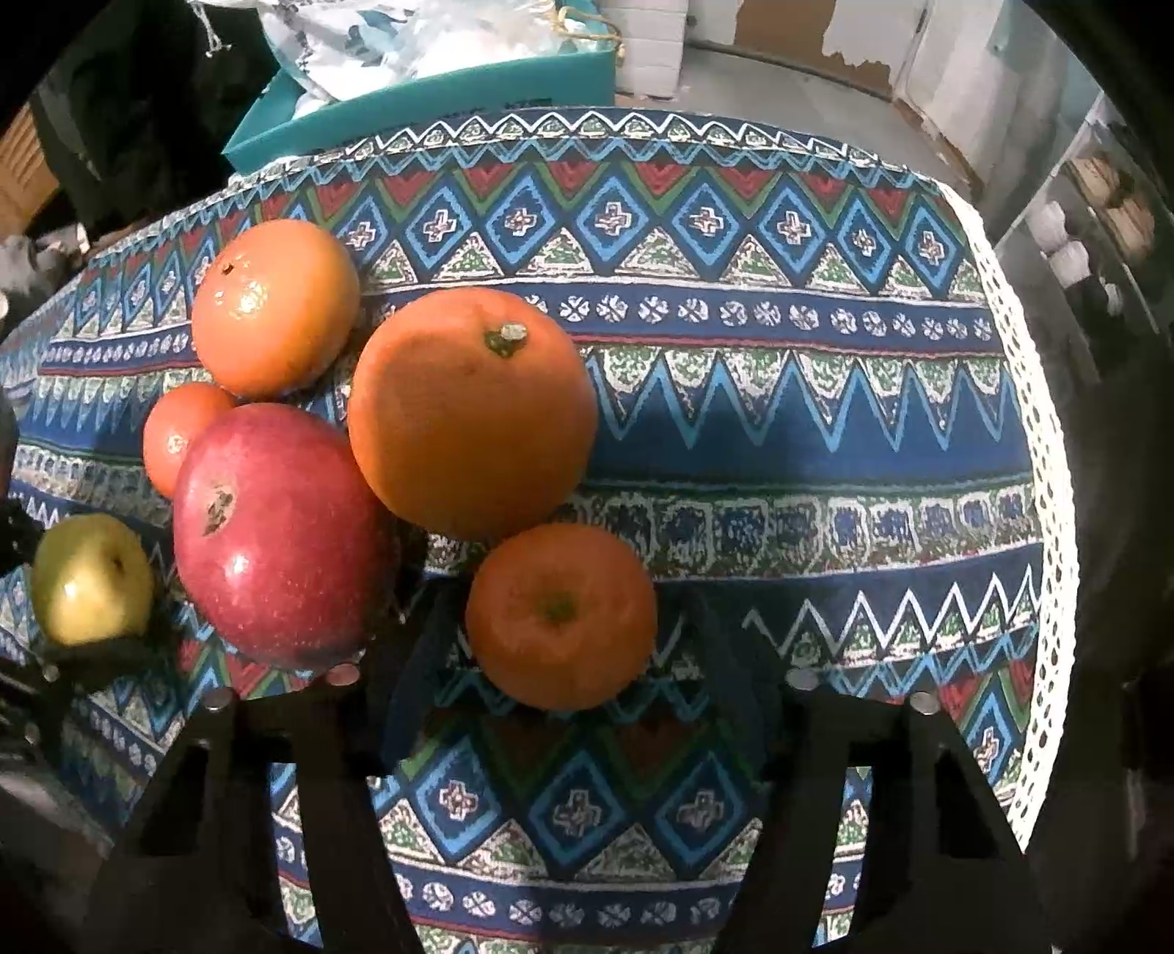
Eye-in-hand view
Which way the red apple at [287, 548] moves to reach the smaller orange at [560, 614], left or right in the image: right.
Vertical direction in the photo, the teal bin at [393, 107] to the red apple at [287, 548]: down.
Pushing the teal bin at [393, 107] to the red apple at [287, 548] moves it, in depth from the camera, closer
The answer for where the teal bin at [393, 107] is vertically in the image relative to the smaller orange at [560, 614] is up.
